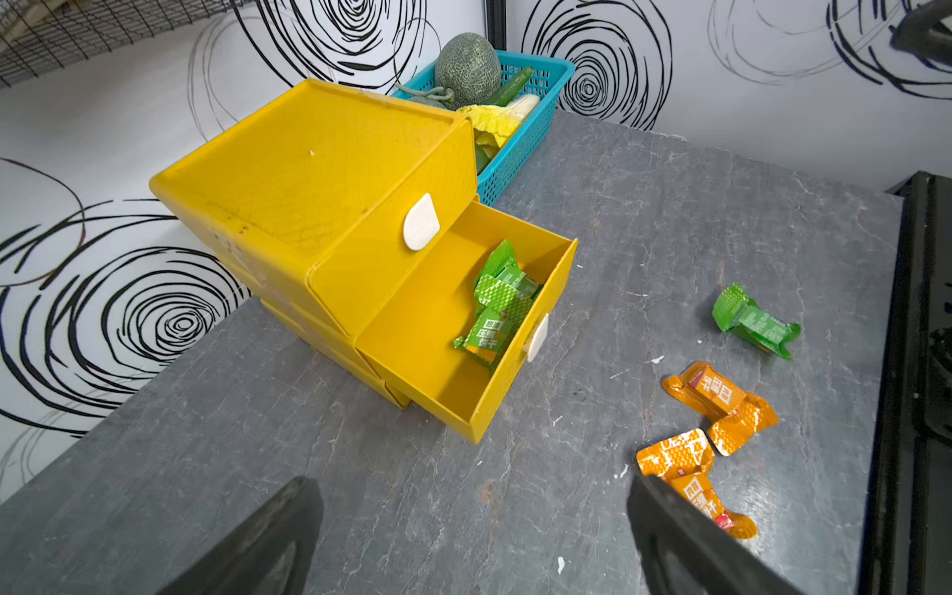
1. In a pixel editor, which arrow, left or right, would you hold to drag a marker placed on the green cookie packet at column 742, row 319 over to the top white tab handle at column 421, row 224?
left
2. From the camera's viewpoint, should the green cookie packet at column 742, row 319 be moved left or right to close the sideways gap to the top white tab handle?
left
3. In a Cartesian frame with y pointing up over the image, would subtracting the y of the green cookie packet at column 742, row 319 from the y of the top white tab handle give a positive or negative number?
positive
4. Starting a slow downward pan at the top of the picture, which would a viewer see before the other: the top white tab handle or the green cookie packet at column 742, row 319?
the top white tab handle
